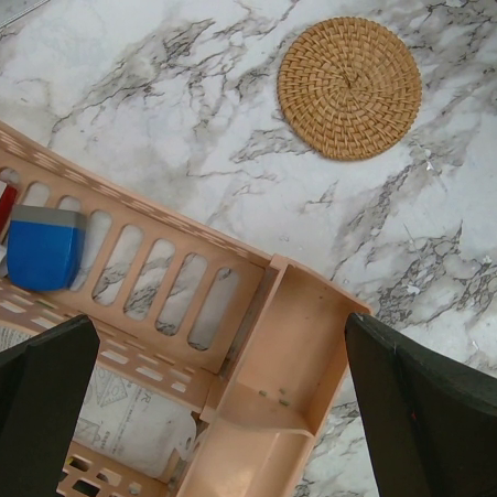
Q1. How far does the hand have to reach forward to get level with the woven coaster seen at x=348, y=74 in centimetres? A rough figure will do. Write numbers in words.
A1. twenty-one centimetres

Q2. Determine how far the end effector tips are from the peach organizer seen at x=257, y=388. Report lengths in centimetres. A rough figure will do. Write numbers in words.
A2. sixteen centimetres

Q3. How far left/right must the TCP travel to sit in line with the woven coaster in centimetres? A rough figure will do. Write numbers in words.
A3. right: eight centimetres

